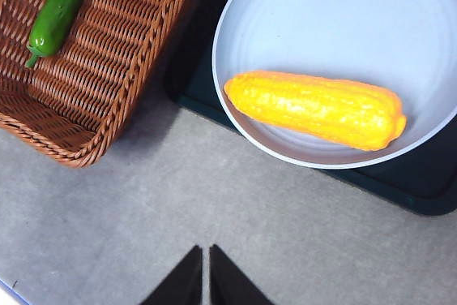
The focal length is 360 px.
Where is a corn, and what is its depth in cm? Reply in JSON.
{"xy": [353, 113], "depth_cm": 25.9}
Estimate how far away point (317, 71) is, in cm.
31.2
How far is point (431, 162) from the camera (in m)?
0.28
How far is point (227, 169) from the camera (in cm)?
33.0
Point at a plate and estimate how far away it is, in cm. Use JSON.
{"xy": [382, 30], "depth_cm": 30.1}
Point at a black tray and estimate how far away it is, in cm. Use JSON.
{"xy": [418, 180], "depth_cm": 27.7}
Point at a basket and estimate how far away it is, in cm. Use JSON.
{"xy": [69, 105], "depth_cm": 38.5}
